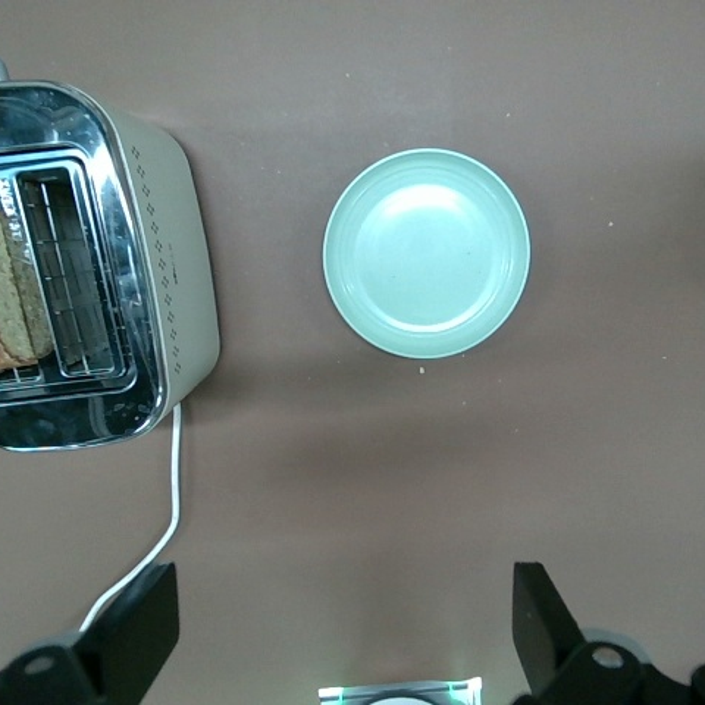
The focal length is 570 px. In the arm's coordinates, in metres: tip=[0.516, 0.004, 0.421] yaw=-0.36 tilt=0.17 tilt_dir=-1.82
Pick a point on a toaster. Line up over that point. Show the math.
Toaster: pixel (166, 278)
Going straight down, the gripper lands at: (365, 316)
Offset right in the image ≈ -0.146 m
Offset up in the image ≈ 0.056 m
Image right, in the arm's axes = (cos(yaw), sin(yaw)) = (cos(-0.36), sin(-0.36)) = (0.936, -0.352)
Image up, in the arm's axes = (-sin(yaw), cos(yaw)) = (0.352, 0.936)
Move = offset right × image right + offset up × image up = -0.146 × (0.936, -0.352) + 0.056 × (0.352, 0.936) = (-0.117, 0.104) m
Goal = tip + move = (0.516, 0.004) + (-0.117, 0.104) = (0.399, 0.108) m
Length of the move = √((-0.117)² + 0.104²) = 0.157 m
Lined up before moving (within 0.02 m)? 0.157 ≥ 0.02, so no
